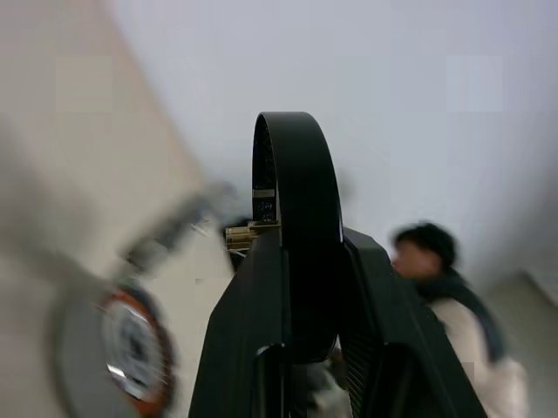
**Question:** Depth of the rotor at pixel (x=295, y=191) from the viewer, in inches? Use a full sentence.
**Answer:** From the viewpoint of this photo, the rotor at pixel (x=295, y=191) is 3.2 inches away.

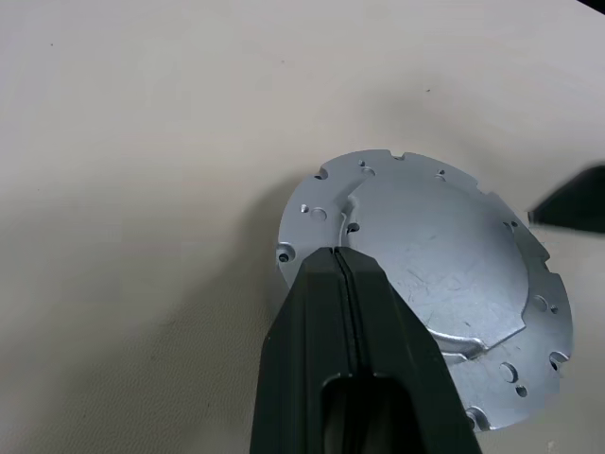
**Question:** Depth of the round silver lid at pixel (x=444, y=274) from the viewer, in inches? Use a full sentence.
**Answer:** From the viewpoint of this photo, the round silver lid at pixel (x=444, y=274) is 4.1 inches away.

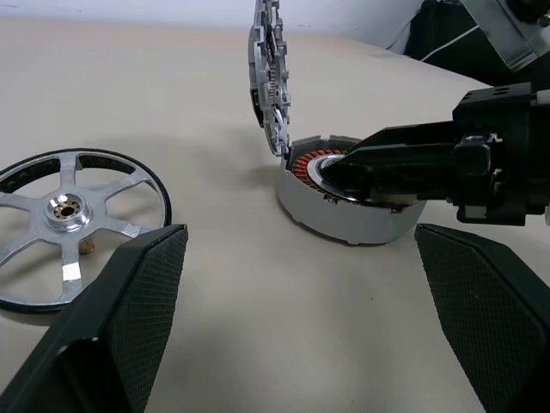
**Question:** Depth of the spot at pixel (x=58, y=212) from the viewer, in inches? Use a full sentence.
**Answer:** From the viewpoint of this photo, the spot at pixel (x=58, y=212) is 5.3 inches away.

